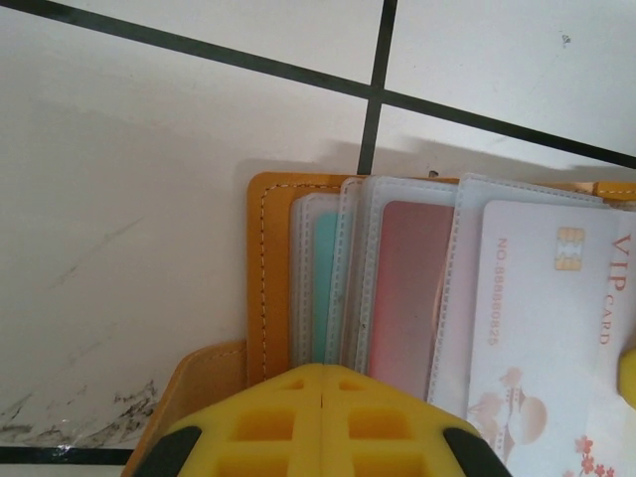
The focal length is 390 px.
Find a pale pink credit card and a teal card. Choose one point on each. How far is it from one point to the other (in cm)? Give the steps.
Pale pink credit card: at (415, 229), depth ~ 9.2 cm
Teal card: at (325, 224), depth ~ 9.4 cm
Difference in the image plane ~ 2.1 cm
Depth difference = 9.4 - 9.2 = 0.2 cm
Straight-line distance = sqrt(difference in the image plane**2 + depth difference**2) = sqrt(2.1**2 + 0.2**2) = 2.1 cm
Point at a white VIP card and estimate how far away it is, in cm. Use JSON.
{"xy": [547, 253], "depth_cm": 10.0}
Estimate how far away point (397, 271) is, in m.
0.092
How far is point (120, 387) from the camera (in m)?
0.093
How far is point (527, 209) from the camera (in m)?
0.098
